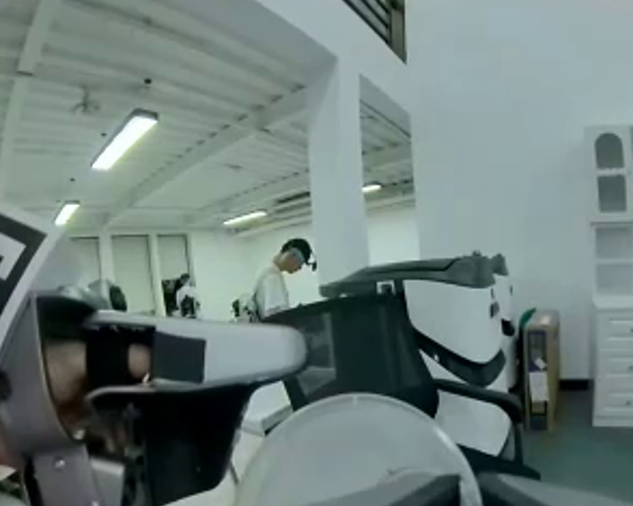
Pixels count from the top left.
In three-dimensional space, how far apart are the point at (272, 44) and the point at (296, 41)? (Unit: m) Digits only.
0.14

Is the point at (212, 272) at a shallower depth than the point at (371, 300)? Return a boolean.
False

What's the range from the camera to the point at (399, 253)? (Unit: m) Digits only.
4.75

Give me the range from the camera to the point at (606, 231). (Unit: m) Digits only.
1.44

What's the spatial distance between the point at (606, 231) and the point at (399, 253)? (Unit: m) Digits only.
3.35

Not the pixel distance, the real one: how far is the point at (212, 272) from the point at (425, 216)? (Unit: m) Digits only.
4.72

